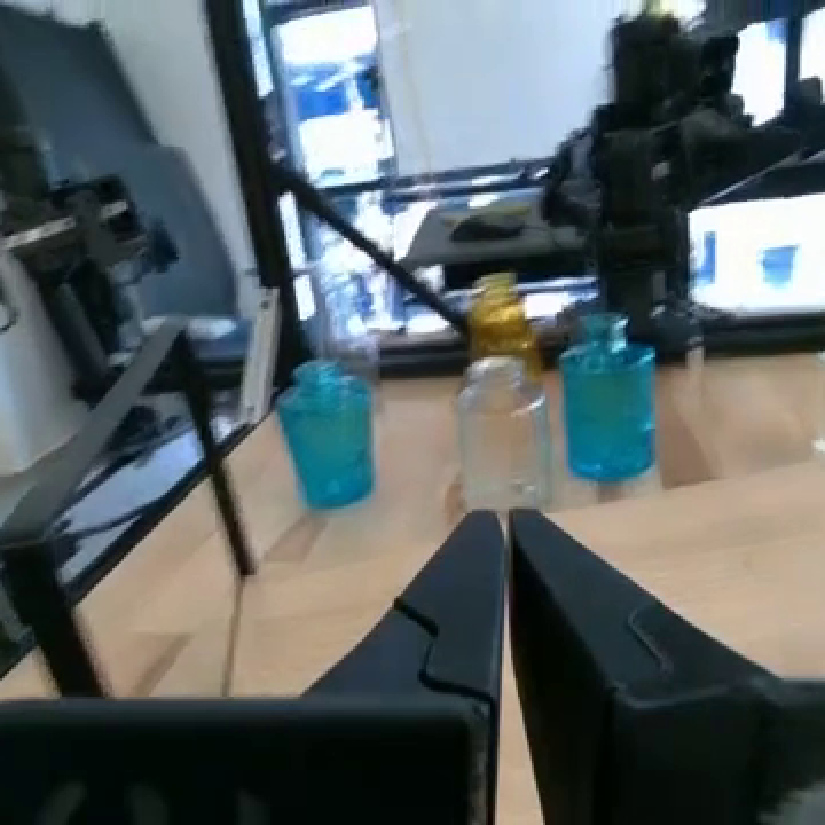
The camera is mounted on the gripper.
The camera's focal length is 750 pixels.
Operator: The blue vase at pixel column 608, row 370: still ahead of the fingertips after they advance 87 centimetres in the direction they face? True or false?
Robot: false
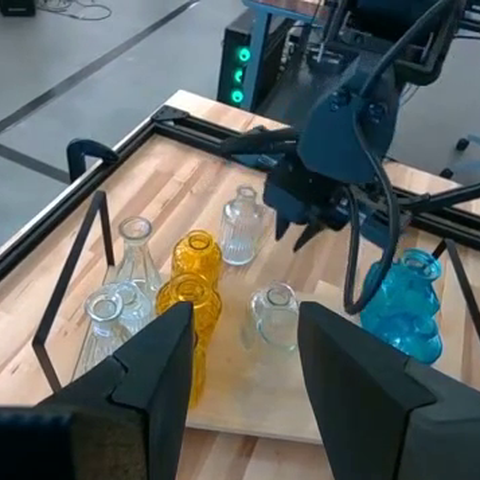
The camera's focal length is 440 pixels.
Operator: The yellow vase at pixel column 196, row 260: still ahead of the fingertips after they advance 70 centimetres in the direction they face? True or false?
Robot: false
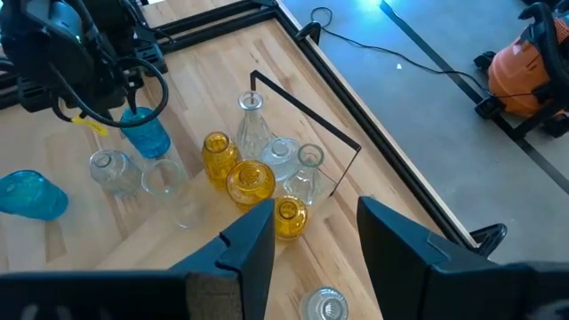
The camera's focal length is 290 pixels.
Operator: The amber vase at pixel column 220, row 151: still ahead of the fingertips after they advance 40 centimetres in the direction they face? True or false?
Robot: false
